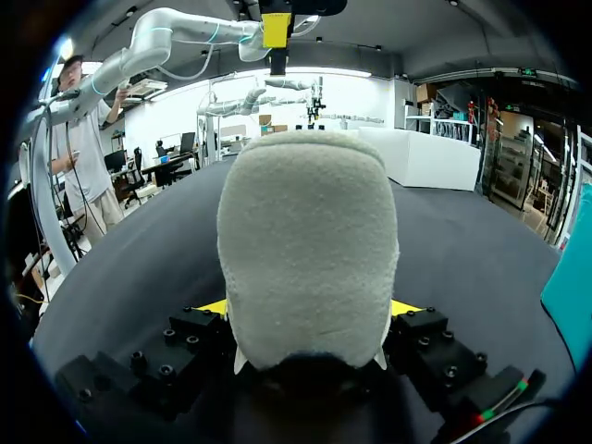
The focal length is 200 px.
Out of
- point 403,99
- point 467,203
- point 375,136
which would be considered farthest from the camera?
point 403,99

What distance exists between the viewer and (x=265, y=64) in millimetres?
3256

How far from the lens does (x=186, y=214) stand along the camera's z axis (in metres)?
0.299

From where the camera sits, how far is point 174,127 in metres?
3.613

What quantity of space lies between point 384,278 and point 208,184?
0.520 metres

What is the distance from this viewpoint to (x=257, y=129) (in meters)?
3.897

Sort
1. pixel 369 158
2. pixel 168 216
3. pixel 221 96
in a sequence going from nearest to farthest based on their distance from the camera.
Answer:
1. pixel 369 158
2. pixel 168 216
3. pixel 221 96

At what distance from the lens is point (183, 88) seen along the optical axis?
10.455 feet

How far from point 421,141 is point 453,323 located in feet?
1.359

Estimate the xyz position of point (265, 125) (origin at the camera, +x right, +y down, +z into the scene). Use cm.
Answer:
(-96.8, -225.7, 379.0)

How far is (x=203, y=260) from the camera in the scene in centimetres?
18.8

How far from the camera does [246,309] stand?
0.061m

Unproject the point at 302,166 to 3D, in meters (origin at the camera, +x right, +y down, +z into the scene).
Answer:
(-0.002, -0.019, 0.057)

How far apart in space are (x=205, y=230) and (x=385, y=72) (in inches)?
214.48

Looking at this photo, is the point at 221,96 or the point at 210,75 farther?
the point at 210,75

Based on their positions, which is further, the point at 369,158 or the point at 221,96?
the point at 221,96

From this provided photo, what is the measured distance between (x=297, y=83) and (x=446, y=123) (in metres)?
2.984

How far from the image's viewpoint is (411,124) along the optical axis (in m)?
3.880

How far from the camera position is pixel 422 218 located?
0.278 meters

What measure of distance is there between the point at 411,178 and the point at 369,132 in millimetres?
271

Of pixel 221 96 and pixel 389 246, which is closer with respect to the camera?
pixel 389 246

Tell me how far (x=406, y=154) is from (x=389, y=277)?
0.437 metres

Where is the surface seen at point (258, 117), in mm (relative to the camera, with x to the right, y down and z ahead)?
(-1107, -2368, 3615)
